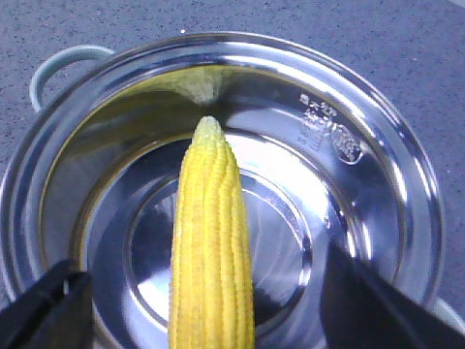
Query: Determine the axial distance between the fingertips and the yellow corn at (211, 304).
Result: 4.9 in.
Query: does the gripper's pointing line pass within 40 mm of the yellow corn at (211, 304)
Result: Nope.
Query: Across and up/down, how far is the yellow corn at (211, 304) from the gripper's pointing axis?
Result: 0.2 in right; 3.9 in down.
